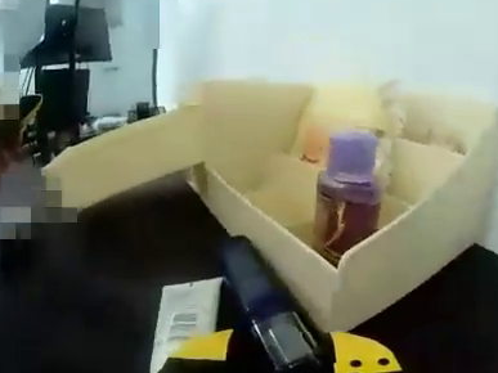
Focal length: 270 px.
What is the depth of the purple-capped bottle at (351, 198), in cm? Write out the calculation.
Physical size ~ 3.6 cm
Endpoints: (317, 196), (380, 200)
Size in pixels = sqrt((380 - 317)**2 + (200 - 196)**2) = 63 px
Distance from the camera = focal length * physical size / size in pixels = 270 * 3.6 / 63 = 15.4 cm
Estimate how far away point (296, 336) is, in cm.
10.8
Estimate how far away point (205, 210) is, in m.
0.314
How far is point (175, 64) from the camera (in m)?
1.415
